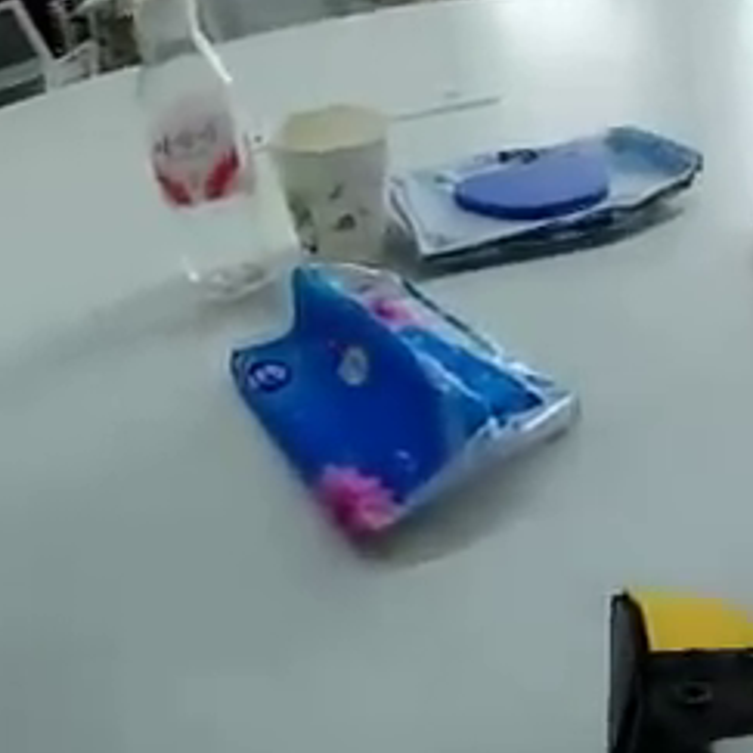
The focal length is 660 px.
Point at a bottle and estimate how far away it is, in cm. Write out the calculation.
Pixel: (202, 168)
Edge pixels: (151, 154), (247, 130)
Apparent size = sqrt((247 - 151)**2 + (154 - 130)**2) = 99 px
Actual size ~ 5.2 cm
Distance = focal length * actual size / apparent size = 660 * 5.2 / 99 = 34.7 cm
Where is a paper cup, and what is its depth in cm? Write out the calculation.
Pixel: (326, 153)
Edge pixels: (283, 184), (385, 184)
Apparent size = 385 - 283 = 102 px
Actual size ~ 5.6 cm
Distance = focal length * actual size / apparent size = 660 * 5.6 / 102 = 36.2 cm
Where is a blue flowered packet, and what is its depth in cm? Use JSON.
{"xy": [388, 401], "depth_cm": 26.5}
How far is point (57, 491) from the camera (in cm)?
27.7
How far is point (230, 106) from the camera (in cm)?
32.8
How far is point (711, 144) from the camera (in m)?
0.44
